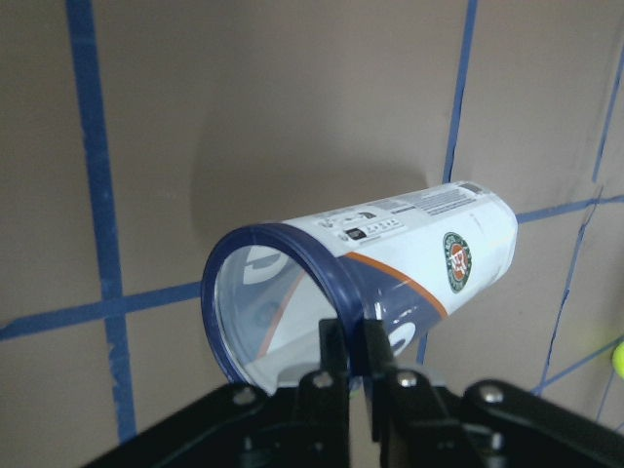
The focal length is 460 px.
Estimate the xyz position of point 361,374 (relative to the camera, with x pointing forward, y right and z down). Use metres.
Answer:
(0.147, 0.013, 0.046)

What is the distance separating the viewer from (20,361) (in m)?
0.211

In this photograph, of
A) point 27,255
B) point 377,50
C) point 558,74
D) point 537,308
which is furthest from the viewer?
point 537,308

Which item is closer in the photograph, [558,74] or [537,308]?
[558,74]

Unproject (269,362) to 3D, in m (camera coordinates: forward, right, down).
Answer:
(0.204, -0.022, 0.058)

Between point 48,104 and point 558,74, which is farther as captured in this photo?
point 558,74

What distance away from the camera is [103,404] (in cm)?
24.2

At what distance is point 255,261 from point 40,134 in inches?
4.07

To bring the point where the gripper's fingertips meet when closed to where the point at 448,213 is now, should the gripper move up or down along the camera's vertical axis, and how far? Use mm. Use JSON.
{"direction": "up", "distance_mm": 48}

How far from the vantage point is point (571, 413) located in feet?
0.318

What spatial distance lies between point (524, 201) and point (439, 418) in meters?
0.372

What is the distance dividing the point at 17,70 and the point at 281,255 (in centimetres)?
13.0

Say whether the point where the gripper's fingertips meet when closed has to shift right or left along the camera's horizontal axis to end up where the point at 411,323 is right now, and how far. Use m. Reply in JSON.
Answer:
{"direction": "right", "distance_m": 0.025}

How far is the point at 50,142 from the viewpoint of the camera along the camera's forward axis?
0.191 metres

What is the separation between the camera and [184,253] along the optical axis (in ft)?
0.792

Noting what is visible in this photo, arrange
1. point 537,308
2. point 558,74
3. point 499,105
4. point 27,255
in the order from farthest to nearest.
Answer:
point 537,308
point 558,74
point 499,105
point 27,255

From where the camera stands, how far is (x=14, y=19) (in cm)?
17.1

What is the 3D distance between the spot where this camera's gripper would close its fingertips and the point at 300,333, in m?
0.062

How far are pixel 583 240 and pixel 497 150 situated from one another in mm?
226

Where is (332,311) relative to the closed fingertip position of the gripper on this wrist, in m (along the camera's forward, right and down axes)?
(0.060, -0.005, -0.001)

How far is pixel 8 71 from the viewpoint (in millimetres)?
175

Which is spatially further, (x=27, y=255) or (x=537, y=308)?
(x=537, y=308)

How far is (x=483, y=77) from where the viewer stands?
1.097ft

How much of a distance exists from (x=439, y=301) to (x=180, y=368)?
0.154 meters

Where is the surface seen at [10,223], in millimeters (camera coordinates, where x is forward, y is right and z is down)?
(191, -130, -4)

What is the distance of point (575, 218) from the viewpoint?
490 millimetres

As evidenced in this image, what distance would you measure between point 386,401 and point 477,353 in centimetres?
38.2
